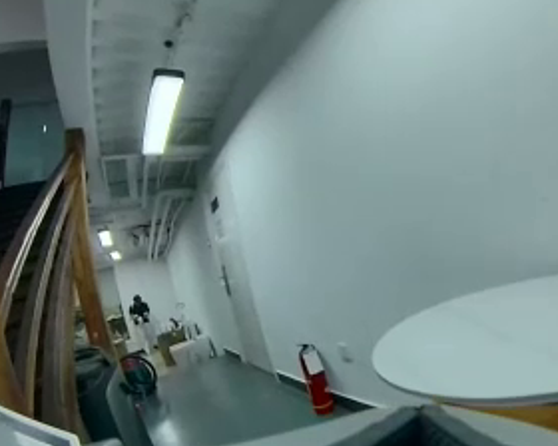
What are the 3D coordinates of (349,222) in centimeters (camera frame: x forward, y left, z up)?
(136.1, -31.2, 0.7)

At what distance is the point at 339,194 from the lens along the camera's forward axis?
1411 millimetres

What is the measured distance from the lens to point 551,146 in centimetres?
55.0

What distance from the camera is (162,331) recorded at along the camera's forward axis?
21.582ft

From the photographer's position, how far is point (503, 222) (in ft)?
2.276

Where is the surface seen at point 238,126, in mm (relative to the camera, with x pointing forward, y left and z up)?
(2574, 353, 770)

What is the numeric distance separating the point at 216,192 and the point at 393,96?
8.098 feet

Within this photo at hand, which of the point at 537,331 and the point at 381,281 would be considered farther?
the point at 381,281

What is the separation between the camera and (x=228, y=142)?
9.272ft

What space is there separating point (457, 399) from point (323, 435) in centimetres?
26.0

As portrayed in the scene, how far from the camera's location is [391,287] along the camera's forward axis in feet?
3.785

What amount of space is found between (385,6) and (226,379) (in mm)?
3610

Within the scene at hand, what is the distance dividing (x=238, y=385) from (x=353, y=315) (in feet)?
6.928

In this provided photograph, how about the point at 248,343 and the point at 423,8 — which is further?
the point at 248,343

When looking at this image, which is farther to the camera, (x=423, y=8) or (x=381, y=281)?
(x=381, y=281)

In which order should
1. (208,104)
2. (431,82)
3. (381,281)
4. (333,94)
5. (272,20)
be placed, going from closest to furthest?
(431,82) < (381,281) < (333,94) < (272,20) < (208,104)

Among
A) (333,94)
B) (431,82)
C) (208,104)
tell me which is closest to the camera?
(431,82)

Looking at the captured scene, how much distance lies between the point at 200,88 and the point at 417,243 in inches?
93.75

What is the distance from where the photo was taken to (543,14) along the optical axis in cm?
52.4

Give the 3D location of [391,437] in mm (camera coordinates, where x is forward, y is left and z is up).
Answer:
(82, -31, -72)

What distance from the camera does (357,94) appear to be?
124.3 centimetres

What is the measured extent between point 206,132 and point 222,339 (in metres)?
2.636

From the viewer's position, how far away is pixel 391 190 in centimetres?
110.6
